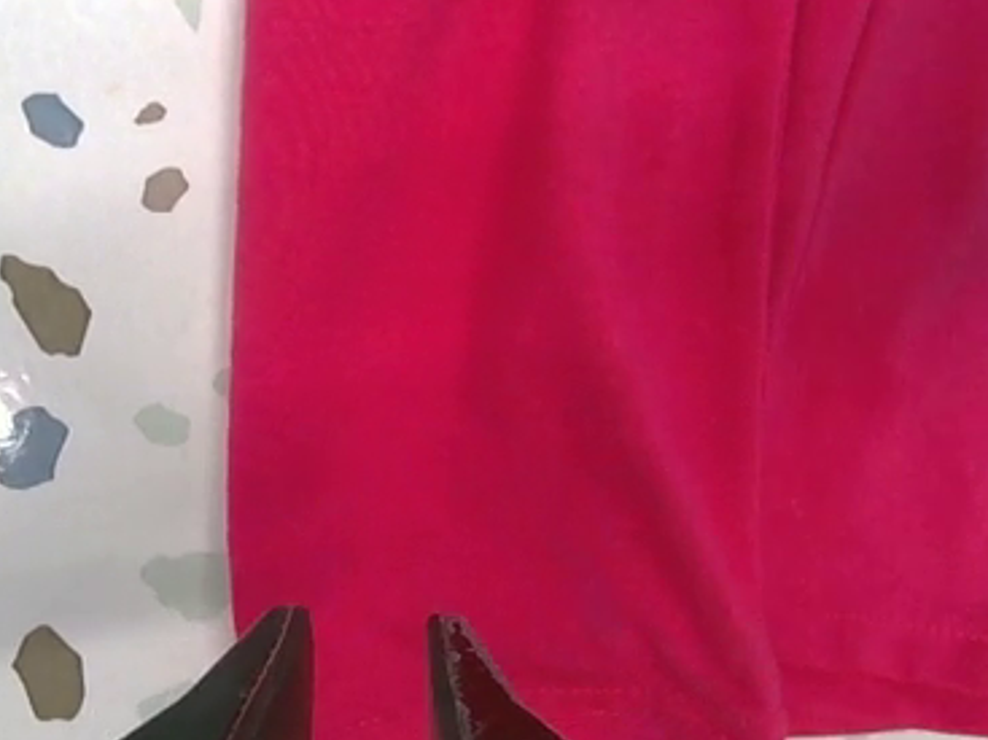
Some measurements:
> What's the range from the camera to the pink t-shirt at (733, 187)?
approximately 193 millimetres
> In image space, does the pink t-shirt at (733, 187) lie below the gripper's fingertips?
no
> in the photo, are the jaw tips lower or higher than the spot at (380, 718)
higher
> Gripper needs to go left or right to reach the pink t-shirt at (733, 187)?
right
